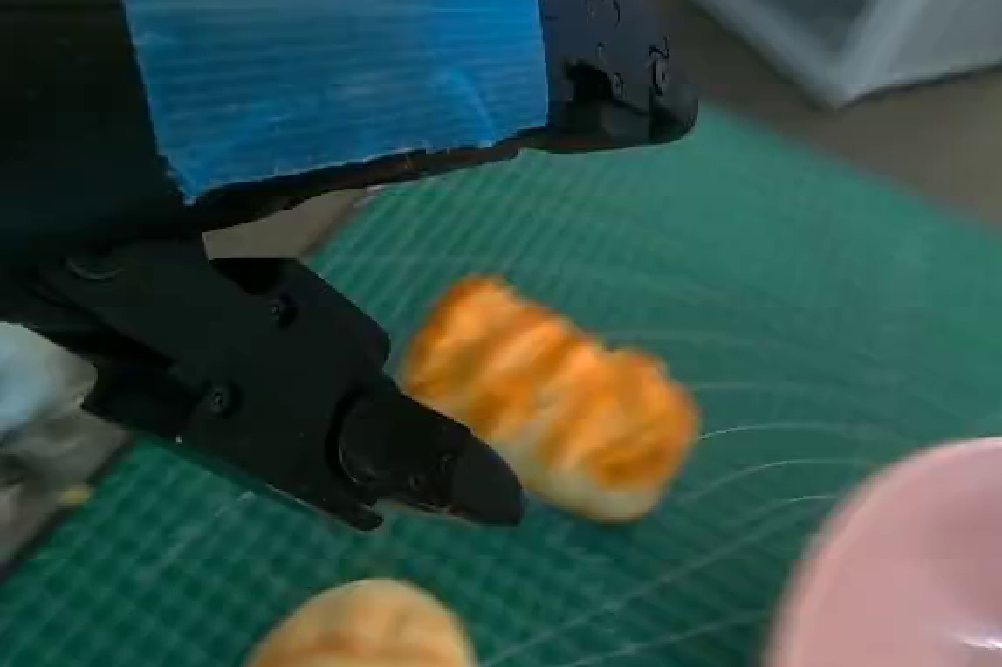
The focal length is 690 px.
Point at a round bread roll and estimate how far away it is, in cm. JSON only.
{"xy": [367, 625], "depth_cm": 19.8}
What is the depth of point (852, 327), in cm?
31.9
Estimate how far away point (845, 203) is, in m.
0.36
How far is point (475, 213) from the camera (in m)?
0.33
